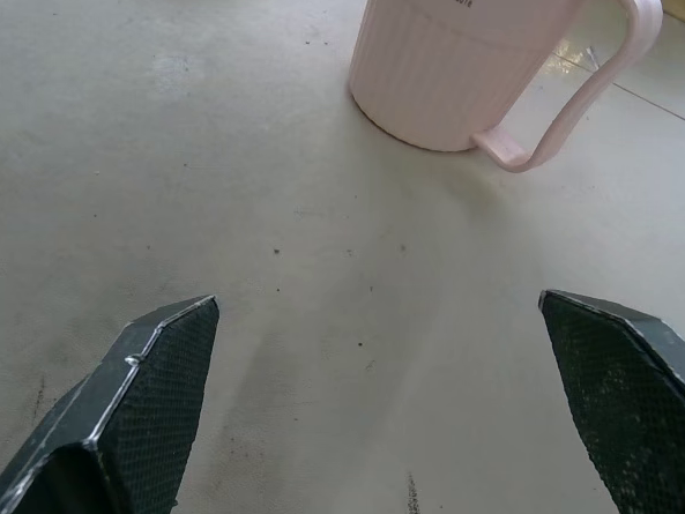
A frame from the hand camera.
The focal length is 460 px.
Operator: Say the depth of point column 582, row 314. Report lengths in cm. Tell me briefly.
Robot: 8.5 cm from the camera.
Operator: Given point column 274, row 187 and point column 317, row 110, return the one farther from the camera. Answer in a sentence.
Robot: Point column 317, row 110 is further away.
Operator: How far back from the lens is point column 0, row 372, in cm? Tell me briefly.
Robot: Maybe 11.3 cm.
